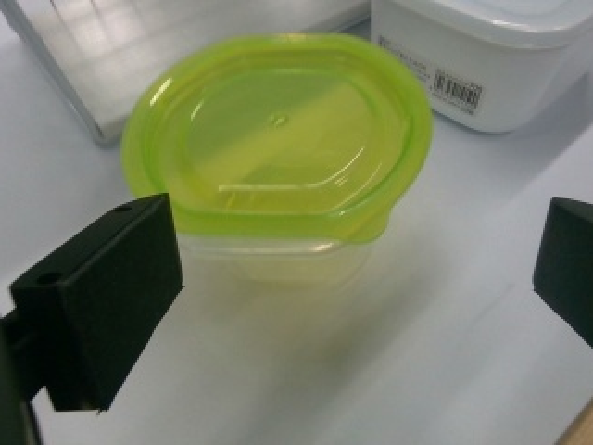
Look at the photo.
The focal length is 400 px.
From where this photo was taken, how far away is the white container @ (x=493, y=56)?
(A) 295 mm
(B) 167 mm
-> B
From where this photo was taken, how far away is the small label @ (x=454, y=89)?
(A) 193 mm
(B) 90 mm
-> A
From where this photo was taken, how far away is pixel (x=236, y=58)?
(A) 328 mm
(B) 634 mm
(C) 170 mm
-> C
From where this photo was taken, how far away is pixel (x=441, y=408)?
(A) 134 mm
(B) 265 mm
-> A
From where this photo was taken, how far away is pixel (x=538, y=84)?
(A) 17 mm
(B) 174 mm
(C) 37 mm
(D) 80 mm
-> B
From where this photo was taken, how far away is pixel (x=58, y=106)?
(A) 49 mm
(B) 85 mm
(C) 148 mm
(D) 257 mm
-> D
